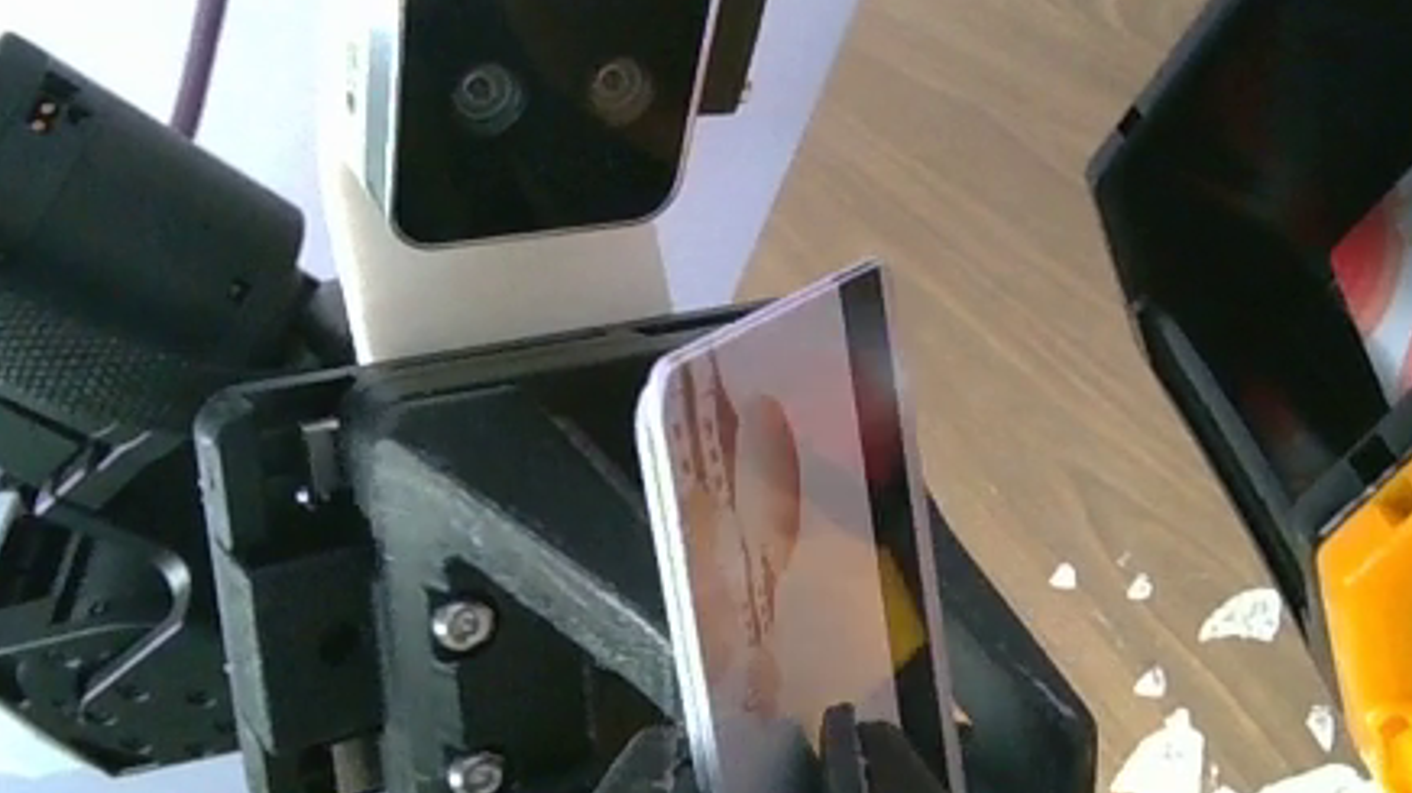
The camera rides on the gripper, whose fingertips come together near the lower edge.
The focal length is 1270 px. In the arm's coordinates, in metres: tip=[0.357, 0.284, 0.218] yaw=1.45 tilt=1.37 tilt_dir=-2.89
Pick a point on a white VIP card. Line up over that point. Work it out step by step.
White VIP card: at (778, 461)
Where the gripper would land: right of the picture
Offset right in the picture ≈ 0.018 m, ignoring height (the point only appears left of the landing spot because of the viewpoint)
Offset up in the picture ≈ 0.015 m
Picture right, in the arm's axes = (cos(yaw), sin(yaw)) = (cos(1.45), sin(1.45)) = (0.121, 0.993)
Picture up, in the arm's axes = (-sin(yaw), cos(yaw)) = (-0.993, 0.121)
Move = offset right × picture right + offset up × picture up = 0.018 × (0.121, 0.993) + 0.015 × (-0.993, 0.121) = (-0.013, 0.020) m
New position = tip + move = (0.357, 0.284) + (-0.013, 0.020) = (0.344, 0.304) m
Length of the move = √((-0.013)² + 0.020²) = 0.024 m
Lined up before the move (within 0.02 m)? 0.024 ≥ 0.02, so no
